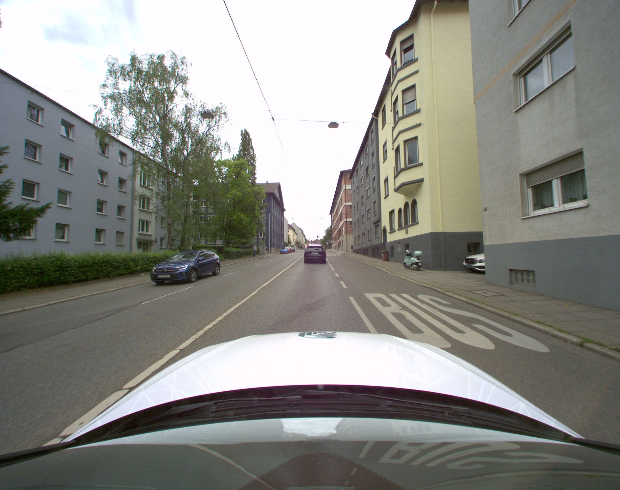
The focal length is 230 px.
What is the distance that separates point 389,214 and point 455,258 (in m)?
8.45

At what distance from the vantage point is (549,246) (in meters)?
6.25

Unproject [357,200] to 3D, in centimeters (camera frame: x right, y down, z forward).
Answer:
(681, -671, 3657)

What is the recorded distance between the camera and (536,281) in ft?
21.8

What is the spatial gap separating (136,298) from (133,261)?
7105mm

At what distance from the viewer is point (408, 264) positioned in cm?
1390

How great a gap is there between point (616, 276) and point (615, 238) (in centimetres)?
78

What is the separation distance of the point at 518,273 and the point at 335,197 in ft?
235

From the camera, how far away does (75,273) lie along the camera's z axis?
1006 centimetres

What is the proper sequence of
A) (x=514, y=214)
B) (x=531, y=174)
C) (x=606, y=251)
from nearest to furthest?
(x=606, y=251)
(x=531, y=174)
(x=514, y=214)

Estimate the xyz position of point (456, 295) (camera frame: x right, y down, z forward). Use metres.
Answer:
(4.23, 1.53, 6.89)

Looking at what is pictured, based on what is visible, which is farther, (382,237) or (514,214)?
(382,237)

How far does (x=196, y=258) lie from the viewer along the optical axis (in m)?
11.2

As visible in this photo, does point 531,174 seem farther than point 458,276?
No

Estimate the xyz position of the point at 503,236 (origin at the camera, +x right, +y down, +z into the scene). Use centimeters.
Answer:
(632, -22, 775)

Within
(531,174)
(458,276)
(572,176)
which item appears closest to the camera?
(572,176)

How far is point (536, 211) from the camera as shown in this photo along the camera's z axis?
6.78m

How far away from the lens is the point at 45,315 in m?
6.05

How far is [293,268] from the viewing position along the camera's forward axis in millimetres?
15734

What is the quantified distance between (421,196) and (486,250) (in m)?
6.41

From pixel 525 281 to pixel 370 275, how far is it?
6.28 m

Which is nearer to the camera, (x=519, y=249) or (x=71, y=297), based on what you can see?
(x=519, y=249)

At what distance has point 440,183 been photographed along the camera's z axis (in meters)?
13.1
